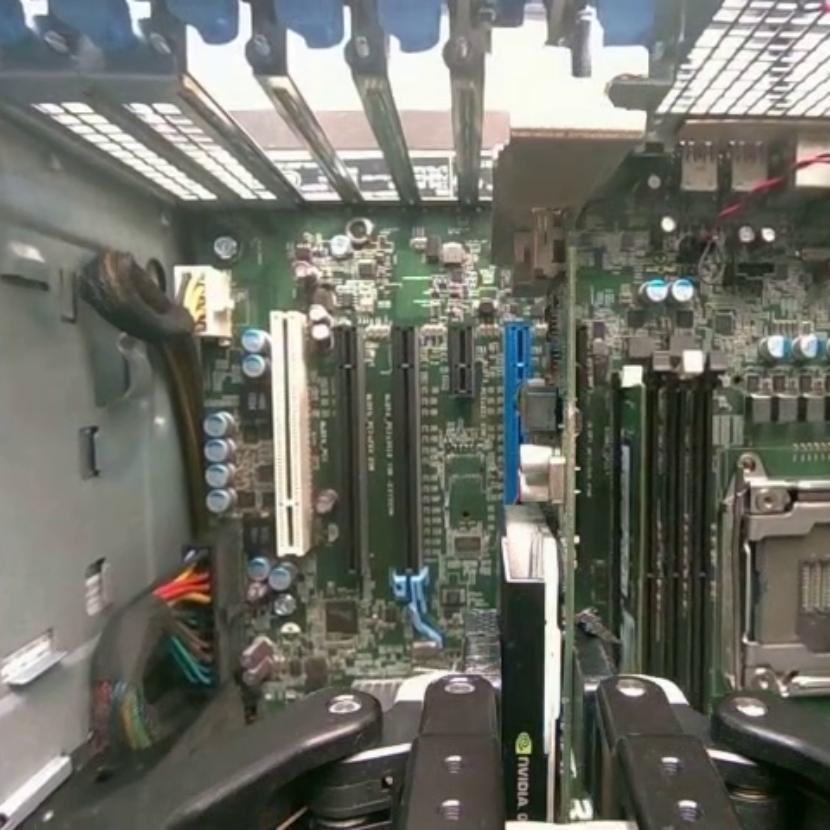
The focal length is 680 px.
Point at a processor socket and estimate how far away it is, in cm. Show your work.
Position in the image: (820, 578)
Endpoints: (818, 481), (818, 695)
Size in the image = 695 − 481 = 214 px
Actual size ≈ 8.4 cm
Depth = focal length × actual size / size in the image = 680 × 8.4 / 214 = 26.7 cm
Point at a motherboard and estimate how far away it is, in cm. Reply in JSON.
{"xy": [417, 502], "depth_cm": 24.8}
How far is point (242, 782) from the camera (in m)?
0.08
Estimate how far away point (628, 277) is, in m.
0.25
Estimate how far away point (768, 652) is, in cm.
25.9
